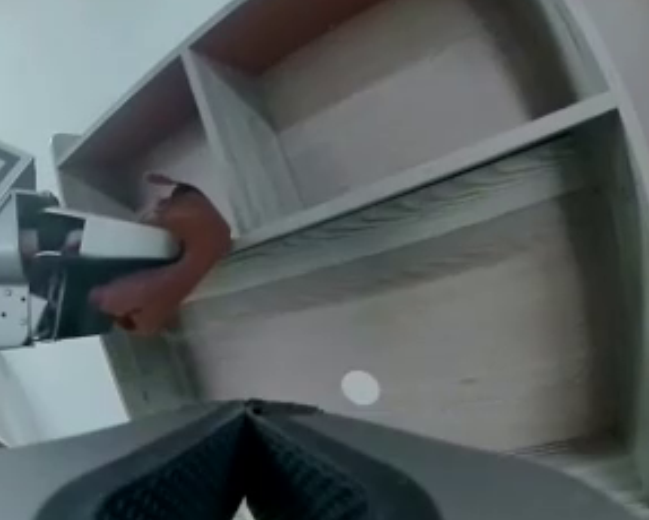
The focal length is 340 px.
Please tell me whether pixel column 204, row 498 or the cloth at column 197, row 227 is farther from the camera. The cloth at column 197, row 227
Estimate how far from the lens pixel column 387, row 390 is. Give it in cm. 44.0 cm
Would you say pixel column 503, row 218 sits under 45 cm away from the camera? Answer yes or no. Yes
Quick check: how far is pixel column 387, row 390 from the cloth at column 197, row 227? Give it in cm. 32.1 cm
